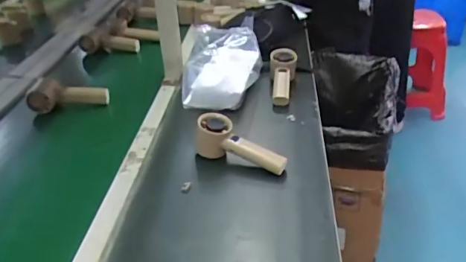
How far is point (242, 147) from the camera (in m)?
0.721
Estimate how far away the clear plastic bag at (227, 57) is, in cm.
100.5
